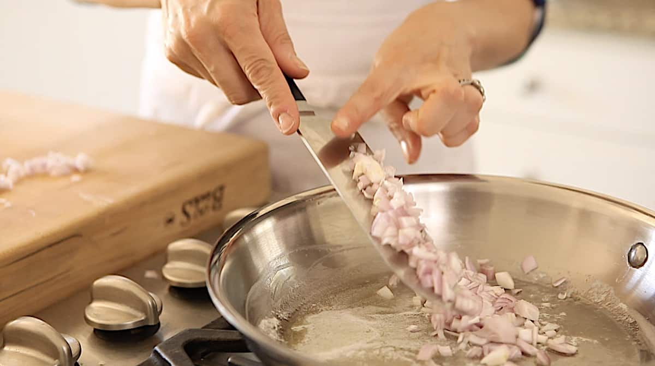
grip width for the stove knob seen at (121, 305)	2.1 in
the chef's knife seen at (347, 186) distance from lens	35.4 in
the chef's knife seen at (347, 186) aperture needed	1.5 in
